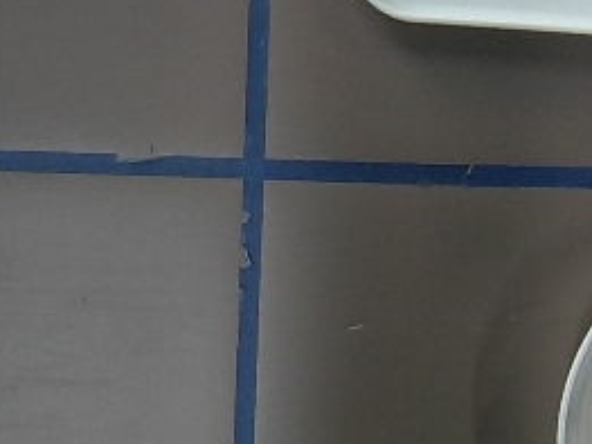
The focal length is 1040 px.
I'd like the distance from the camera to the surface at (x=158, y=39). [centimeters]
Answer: 42.2 centimeters
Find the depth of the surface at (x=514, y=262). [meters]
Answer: 0.436 meters
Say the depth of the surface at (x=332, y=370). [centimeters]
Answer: 44.4 centimeters
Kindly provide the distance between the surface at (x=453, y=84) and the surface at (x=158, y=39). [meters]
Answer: 0.120 meters
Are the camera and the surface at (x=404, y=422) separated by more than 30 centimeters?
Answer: Yes
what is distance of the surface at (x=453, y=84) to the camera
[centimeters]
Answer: 42.5 centimeters
